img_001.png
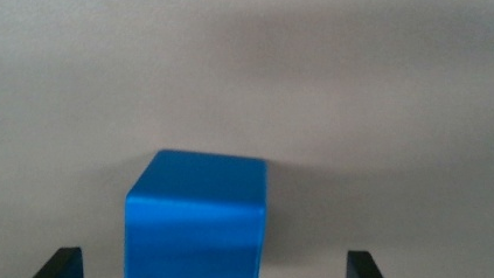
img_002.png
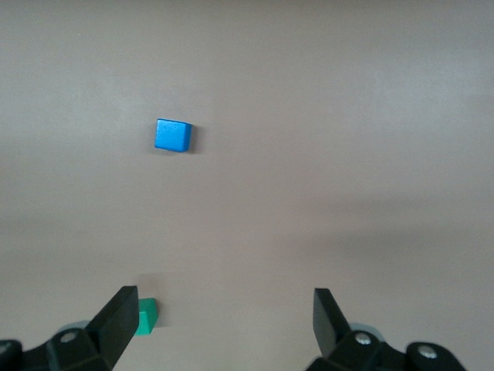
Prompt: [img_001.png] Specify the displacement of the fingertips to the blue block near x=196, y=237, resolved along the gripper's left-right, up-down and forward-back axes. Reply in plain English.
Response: Travel 0.3 inches to the left, 0.5 inches up and 0.2 inches back.

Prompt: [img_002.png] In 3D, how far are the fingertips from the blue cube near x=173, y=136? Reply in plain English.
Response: I estimate 15.2 inches.

